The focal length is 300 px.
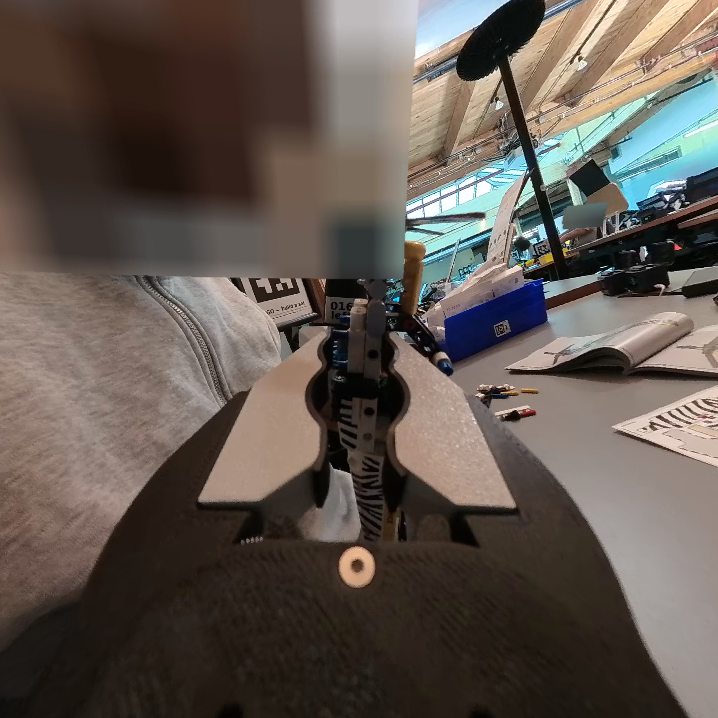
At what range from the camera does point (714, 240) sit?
199.0 cm

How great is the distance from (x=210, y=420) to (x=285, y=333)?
78.2 cm

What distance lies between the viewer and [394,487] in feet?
0.246

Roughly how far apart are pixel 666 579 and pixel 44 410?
11.53 inches

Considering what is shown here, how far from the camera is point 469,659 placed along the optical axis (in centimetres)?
4.1

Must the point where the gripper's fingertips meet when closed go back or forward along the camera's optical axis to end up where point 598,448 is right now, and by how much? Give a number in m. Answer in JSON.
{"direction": "forward", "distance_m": 0.091}

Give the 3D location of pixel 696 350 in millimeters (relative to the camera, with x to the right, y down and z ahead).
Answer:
(352, -9, 315)

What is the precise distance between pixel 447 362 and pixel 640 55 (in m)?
8.333

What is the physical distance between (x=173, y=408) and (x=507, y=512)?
0.196 m

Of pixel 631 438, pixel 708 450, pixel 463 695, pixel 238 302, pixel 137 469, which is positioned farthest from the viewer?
pixel 238 302

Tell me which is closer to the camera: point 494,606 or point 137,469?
point 494,606

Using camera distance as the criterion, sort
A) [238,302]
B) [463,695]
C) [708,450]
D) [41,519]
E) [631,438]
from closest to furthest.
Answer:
[463,695] → [41,519] → [708,450] → [631,438] → [238,302]

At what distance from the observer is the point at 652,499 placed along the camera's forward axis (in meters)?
0.183

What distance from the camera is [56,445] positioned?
0.126 meters

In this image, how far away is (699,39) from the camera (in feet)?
15.564

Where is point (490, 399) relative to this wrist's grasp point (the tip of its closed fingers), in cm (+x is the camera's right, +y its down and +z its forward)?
(18.0, 6.9, 25.9)

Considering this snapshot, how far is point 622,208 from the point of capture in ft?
7.460

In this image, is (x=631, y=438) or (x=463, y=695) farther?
(x=631, y=438)

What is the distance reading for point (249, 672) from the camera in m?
0.040

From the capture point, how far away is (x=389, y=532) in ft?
0.486

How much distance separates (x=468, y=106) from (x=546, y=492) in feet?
18.729

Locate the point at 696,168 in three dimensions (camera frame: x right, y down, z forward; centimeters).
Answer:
(522.7, -295.4, 467.1)

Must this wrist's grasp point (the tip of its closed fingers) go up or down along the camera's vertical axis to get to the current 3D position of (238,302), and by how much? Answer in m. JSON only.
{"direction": "up", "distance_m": 0.048}

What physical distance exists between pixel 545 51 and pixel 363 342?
6.448 m

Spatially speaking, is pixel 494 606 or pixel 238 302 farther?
pixel 238 302

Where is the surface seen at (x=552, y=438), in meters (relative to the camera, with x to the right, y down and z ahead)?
(0.180, 0.074, 0.280)

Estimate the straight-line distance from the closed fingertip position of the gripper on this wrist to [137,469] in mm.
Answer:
133
